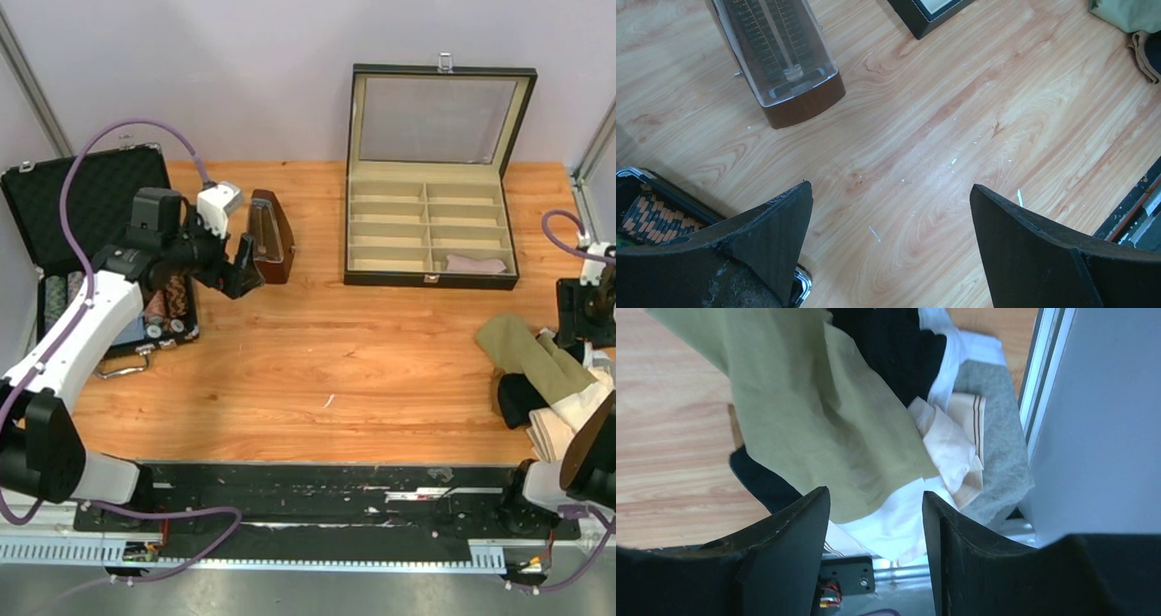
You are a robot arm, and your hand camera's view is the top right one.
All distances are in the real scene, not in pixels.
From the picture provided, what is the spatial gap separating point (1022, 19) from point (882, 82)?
0.737ft

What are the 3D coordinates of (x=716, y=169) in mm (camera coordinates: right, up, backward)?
(-191, -14, -296)

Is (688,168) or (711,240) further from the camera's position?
(688,168)

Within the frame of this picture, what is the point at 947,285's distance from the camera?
33.7cm

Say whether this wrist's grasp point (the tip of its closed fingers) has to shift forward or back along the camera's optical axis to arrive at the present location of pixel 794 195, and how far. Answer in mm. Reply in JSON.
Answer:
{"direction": "back", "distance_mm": 29}

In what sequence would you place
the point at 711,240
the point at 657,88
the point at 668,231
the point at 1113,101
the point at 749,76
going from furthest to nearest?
1. the point at 1113,101
2. the point at 657,88
3. the point at 668,231
4. the point at 749,76
5. the point at 711,240

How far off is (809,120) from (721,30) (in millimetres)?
152

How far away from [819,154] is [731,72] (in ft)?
0.434

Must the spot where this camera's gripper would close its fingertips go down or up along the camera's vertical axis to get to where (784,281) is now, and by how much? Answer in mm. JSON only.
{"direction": "down", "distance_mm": 33}

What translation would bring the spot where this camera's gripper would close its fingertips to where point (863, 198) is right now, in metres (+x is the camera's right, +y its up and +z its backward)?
(-0.033, -0.031, -0.176)

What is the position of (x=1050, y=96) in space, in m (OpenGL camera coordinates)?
(0.220, 0.084, -0.387)

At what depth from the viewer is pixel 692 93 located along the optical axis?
297 mm

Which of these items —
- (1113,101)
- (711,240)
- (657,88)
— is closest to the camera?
(711,240)

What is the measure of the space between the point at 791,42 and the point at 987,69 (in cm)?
26.4

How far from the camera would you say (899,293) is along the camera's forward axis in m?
0.325

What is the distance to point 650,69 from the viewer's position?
0.290m

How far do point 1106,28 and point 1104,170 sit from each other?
217 mm

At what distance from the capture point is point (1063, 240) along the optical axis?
78mm

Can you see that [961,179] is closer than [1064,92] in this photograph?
Yes

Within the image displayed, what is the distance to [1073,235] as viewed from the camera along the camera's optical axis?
8.4cm

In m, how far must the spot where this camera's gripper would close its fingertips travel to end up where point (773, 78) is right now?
0.147

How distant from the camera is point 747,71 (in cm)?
20.6

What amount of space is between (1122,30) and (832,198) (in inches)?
19.60

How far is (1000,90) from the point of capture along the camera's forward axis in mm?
372

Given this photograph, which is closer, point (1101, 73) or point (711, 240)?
point (711, 240)

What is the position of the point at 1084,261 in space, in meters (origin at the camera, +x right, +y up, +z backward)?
(0.043, -0.024, -0.062)

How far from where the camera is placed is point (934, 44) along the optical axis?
358mm
